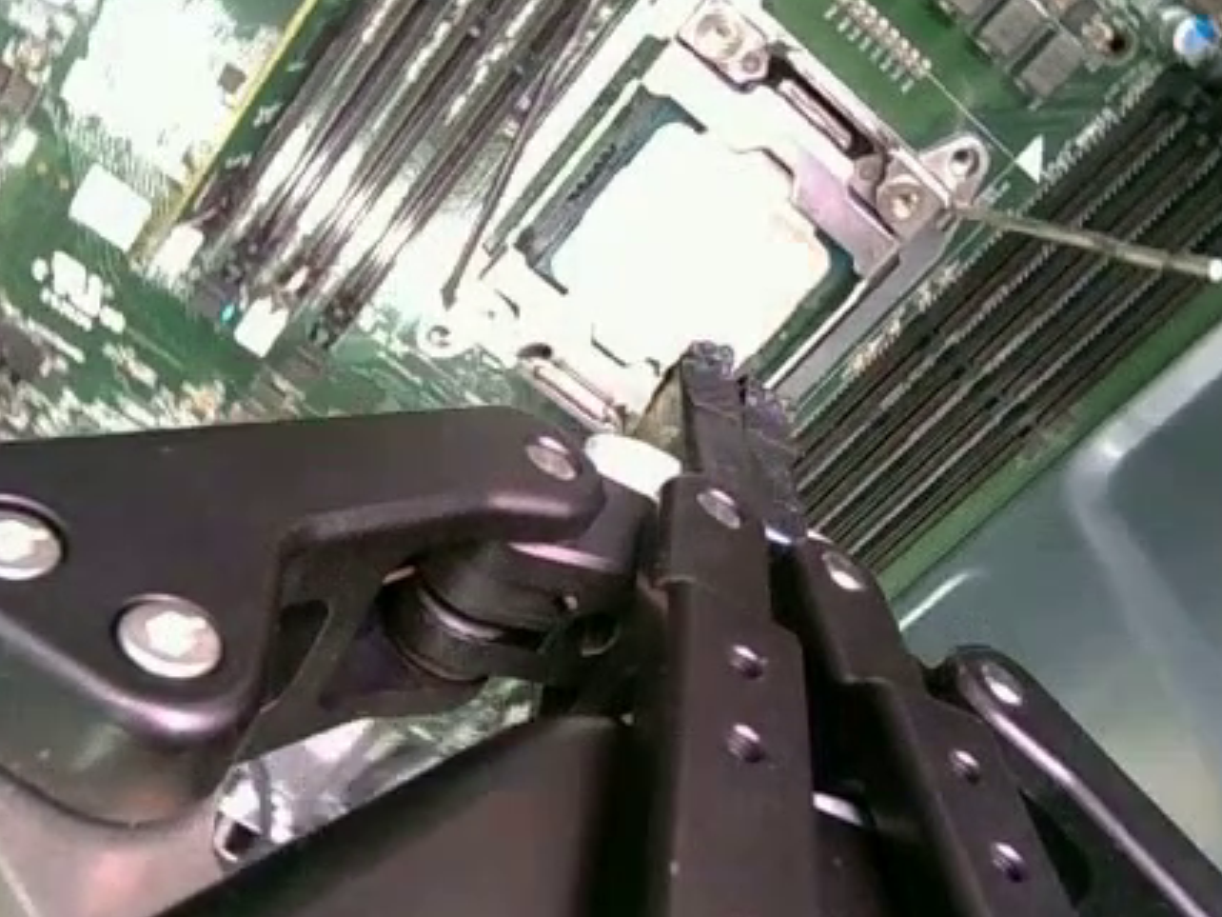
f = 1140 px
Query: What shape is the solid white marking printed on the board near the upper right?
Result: It is a white triangle.
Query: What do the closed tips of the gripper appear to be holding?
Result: They don't appear to be holding any clear object.
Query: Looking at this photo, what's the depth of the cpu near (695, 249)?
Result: 217 millimeters
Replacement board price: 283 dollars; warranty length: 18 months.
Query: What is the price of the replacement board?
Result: The replacement board costs 283 dollars.
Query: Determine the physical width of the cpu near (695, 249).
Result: 47 millimeters
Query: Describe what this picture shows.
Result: A black robotic gripper reaches over a green circuit board with a shiny square processor in a metal frame and rows of long slots on both sides.
